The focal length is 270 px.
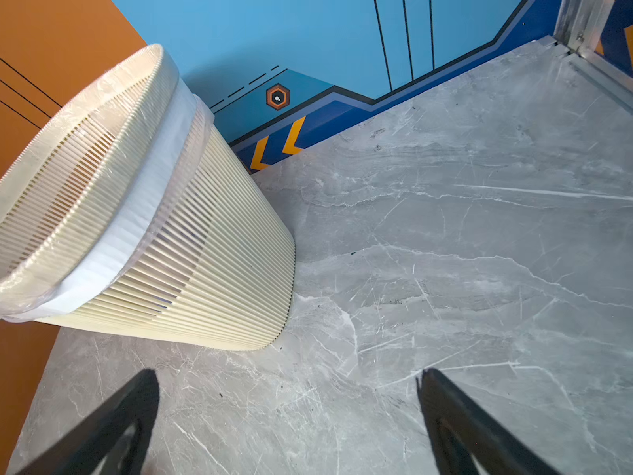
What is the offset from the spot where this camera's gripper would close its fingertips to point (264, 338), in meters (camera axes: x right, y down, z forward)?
(-0.062, 0.082, 0.271)

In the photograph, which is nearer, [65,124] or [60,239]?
[60,239]

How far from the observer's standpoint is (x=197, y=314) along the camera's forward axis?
9.70 inches

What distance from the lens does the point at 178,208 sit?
205 mm

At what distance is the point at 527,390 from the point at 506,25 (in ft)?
1.607

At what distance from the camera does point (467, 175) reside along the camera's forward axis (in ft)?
1.280

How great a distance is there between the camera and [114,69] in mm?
265

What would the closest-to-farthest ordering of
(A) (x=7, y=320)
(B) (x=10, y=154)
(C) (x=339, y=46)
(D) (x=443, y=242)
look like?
(A) (x=7, y=320), (D) (x=443, y=242), (C) (x=339, y=46), (B) (x=10, y=154)

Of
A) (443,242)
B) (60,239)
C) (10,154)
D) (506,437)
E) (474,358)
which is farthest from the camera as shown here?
(10,154)

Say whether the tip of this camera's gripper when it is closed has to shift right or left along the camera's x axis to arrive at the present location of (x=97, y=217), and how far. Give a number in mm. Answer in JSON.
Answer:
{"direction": "left", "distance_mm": 121}

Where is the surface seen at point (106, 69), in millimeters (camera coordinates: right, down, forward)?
(-336, -251, 384)

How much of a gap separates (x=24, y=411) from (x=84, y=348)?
0.614 feet

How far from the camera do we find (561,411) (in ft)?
0.855

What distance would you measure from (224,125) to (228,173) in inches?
10.76

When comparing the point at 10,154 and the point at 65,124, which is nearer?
the point at 65,124

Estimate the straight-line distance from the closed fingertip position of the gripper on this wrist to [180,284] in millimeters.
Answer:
162

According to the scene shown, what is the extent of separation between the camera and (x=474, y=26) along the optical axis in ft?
1.449

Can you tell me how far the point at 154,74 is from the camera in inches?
7.48

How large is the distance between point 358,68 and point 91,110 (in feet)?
1.320

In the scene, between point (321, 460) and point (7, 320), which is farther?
point (321, 460)

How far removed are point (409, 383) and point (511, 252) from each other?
0.180 m

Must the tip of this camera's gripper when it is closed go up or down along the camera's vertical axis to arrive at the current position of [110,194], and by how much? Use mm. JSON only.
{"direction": "up", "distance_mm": 73}

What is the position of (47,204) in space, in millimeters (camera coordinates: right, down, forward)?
(-330, -38, 291)

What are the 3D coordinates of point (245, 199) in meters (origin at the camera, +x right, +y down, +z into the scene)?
(-0.086, -0.042, 0.305)

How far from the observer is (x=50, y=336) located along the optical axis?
0.610m

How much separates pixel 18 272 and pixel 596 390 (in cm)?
43.3

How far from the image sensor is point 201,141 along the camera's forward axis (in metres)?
0.233
